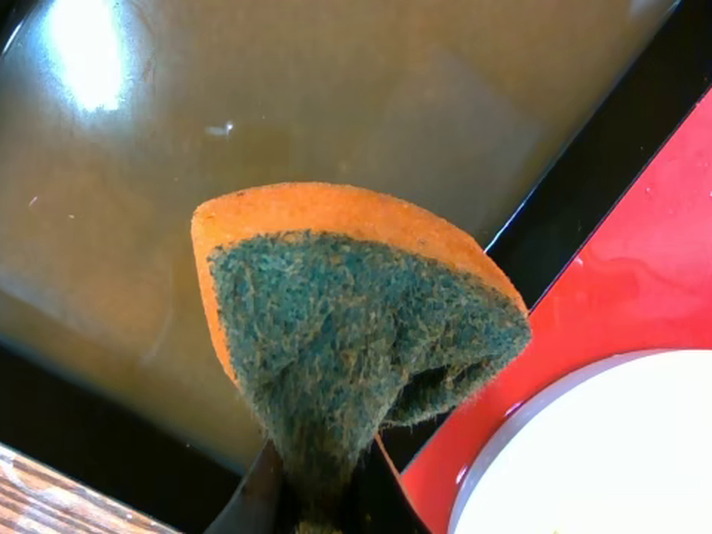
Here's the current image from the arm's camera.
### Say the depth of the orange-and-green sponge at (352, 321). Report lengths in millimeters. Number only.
69

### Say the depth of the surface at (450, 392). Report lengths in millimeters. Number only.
85

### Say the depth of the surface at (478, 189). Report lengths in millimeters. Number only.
180

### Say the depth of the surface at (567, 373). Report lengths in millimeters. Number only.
212

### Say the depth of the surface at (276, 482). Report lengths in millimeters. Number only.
65

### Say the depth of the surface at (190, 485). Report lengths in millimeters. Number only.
163

